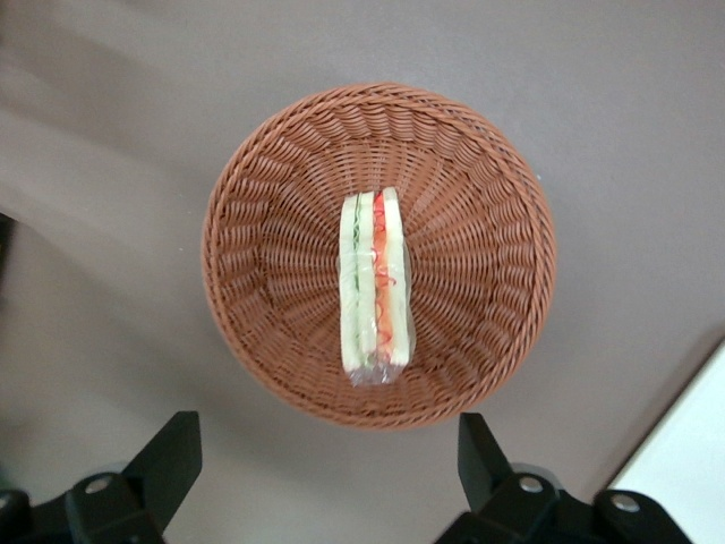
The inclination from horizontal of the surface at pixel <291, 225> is 4°.
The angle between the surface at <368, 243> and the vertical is 49°.
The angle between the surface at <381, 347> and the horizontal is 31°.
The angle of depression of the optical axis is 74°.
